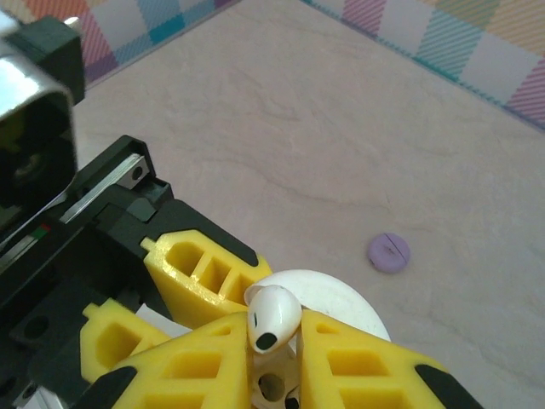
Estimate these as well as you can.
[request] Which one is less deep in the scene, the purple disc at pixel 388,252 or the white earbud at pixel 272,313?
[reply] white earbud
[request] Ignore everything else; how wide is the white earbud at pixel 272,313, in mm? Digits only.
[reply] 13
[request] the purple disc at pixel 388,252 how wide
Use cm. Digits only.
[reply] 5.0
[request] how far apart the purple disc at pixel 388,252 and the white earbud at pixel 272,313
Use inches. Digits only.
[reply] 14.1
